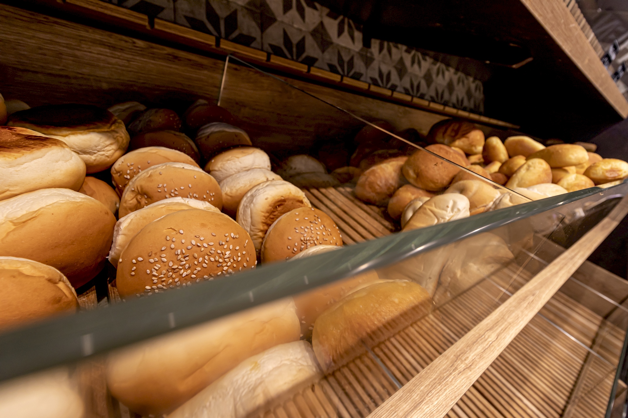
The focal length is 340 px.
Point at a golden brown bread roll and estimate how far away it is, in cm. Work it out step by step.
Position in the image: (531, 174)
Edges: (506, 184), (549, 167)
Size in pixels = sqrt((549 - 506)^2 + (184 - 167)^2) = 46 px
Physical size: about 7.6 cm
Depth = focal length * physical size / size in pixels = 340 * 7.6 / 46 = 56.2 cm
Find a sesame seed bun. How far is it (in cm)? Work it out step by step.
Position in the image: (184, 245)
Edges: (118, 270), (247, 235)
Size in pixels = sqrt((247 - 118)^2 + (270 - 235)^2) = 134 px
Physical size: about 11.1 cm
Depth = focal length * physical size / size in pixels = 340 * 11.1 / 134 = 28.2 cm
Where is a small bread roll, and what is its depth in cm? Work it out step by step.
Position in the image: (79, 131)
Edges: (14, 113), (126, 147)
Size in pixels = sqrt((126 - 14)^2 + (147 - 113)^2) = 117 px
Physical size: about 12.5 cm
Depth = focal length * physical size / size in pixels = 340 * 12.5 / 117 = 36.3 cm
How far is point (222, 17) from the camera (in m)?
0.566
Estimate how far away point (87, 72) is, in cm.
46.6
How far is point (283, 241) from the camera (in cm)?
35.8
